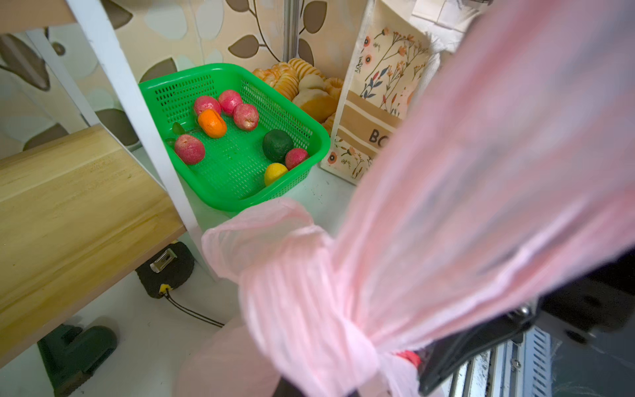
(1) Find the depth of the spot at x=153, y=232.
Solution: about 0.216 metres
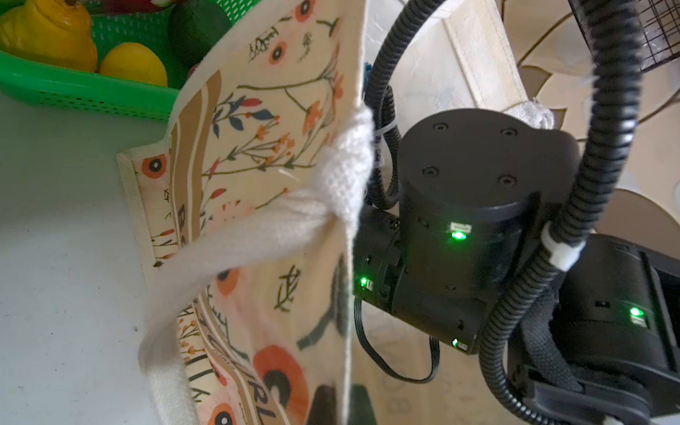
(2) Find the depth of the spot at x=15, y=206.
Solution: about 0.258 metres
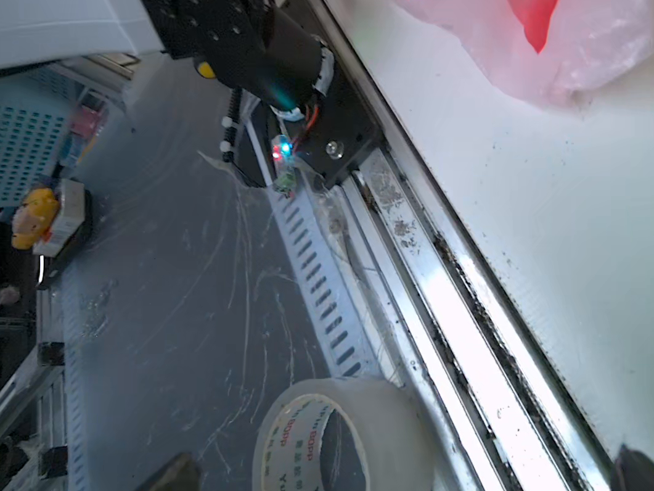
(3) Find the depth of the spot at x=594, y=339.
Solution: about 0.183 metres
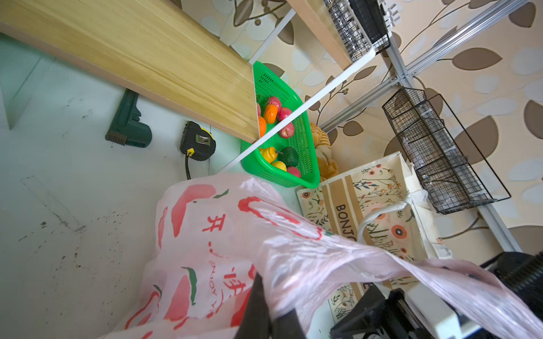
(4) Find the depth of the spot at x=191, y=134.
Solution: about 0.396 metres
